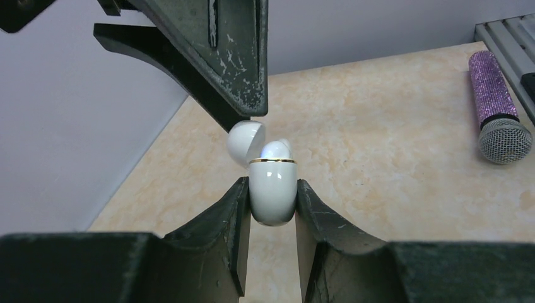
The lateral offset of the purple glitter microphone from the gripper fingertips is 10.9 inches right.
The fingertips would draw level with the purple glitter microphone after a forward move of 5.4 inches.
